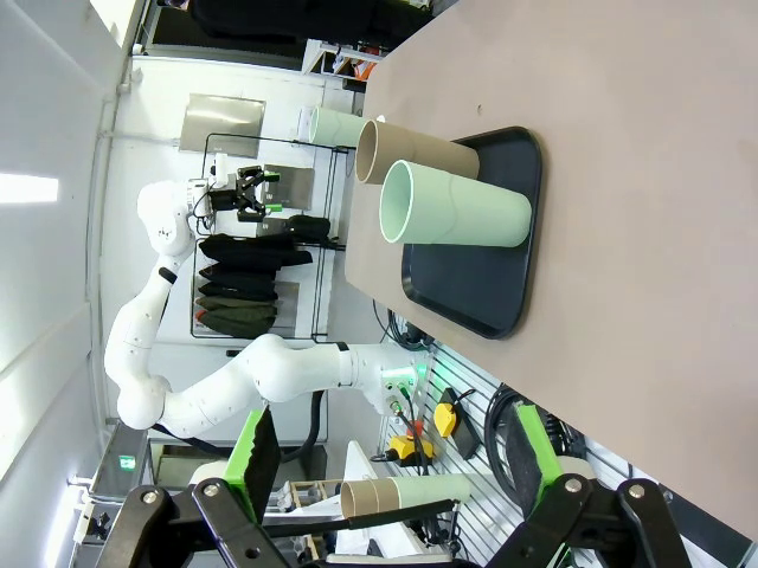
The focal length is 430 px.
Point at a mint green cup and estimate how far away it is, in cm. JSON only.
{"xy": [430, 206], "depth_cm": 40.9}
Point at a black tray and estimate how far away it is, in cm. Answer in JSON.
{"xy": [469, 284], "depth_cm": 59.3}
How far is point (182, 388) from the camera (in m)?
4.026
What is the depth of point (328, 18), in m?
1.979
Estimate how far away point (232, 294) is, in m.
3.808
